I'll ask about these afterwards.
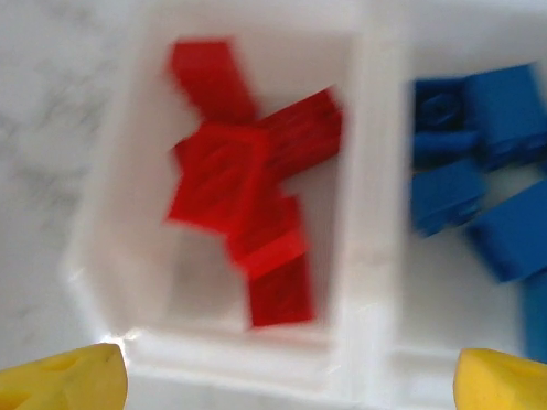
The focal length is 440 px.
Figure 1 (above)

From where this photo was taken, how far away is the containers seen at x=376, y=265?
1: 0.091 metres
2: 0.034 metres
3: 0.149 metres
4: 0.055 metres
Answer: 3
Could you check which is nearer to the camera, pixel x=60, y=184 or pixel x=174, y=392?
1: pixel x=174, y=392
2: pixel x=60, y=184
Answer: 1
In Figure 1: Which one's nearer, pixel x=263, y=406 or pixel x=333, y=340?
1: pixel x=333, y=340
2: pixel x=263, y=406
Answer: 1
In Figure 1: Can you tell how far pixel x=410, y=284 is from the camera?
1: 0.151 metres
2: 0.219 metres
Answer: 2
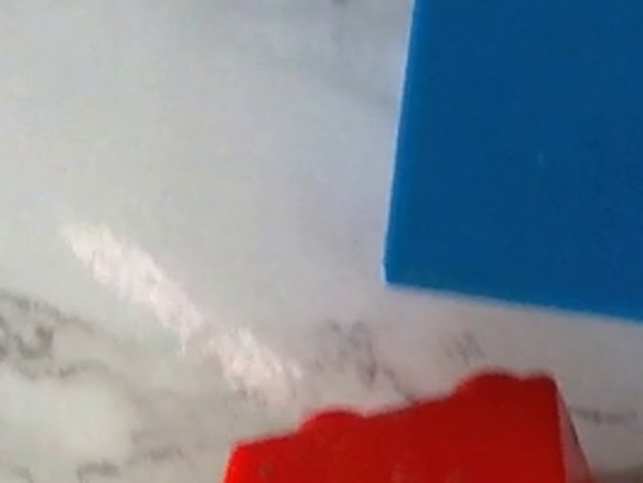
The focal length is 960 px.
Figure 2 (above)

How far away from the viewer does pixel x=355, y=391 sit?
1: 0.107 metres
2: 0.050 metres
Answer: 1
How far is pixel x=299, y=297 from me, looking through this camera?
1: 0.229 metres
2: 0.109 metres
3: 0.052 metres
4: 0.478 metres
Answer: 2
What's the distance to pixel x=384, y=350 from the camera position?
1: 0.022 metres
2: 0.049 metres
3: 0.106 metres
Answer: 3
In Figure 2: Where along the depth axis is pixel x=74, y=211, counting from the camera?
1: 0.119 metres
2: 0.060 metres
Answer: 1
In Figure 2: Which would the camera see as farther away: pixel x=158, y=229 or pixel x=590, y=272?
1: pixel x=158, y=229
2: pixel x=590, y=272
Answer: 1
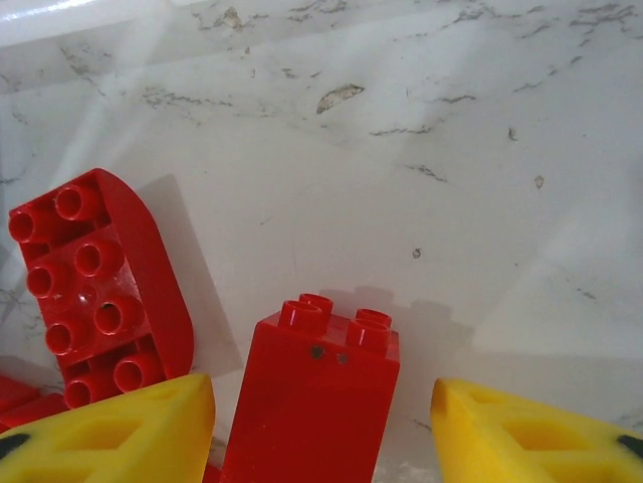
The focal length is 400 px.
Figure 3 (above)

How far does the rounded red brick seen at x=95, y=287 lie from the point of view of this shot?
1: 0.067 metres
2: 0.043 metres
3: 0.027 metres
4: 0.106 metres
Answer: 4
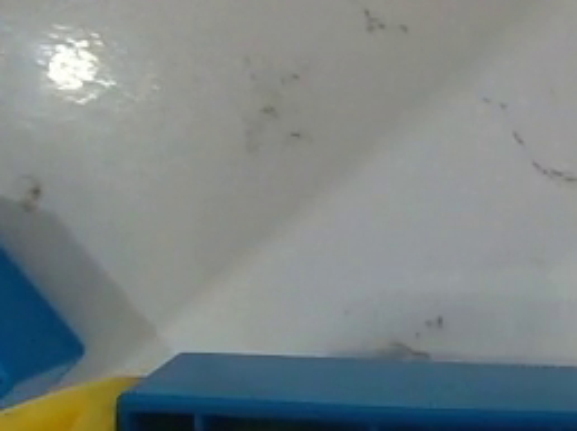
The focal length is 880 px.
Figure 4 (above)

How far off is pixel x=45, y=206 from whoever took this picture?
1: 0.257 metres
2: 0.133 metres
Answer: 2
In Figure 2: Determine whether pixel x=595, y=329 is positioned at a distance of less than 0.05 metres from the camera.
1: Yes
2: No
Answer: 2
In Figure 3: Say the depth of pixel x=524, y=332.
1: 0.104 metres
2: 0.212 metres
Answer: 1
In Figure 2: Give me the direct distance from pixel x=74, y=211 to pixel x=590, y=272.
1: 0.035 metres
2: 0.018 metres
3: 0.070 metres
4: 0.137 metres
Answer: 3
